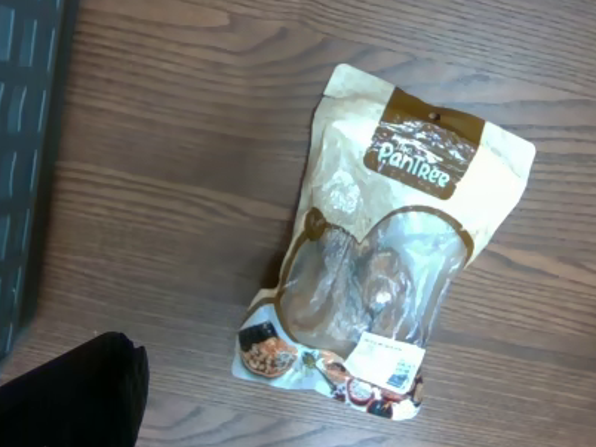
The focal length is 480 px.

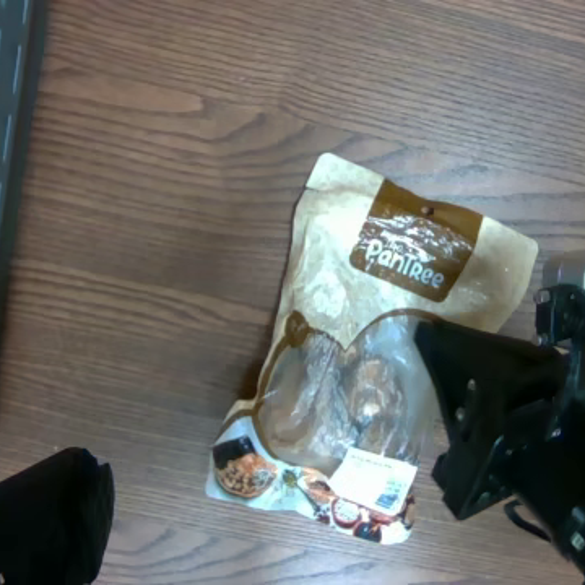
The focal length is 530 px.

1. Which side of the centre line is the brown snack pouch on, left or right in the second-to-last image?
right
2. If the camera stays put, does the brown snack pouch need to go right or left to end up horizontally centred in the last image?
left
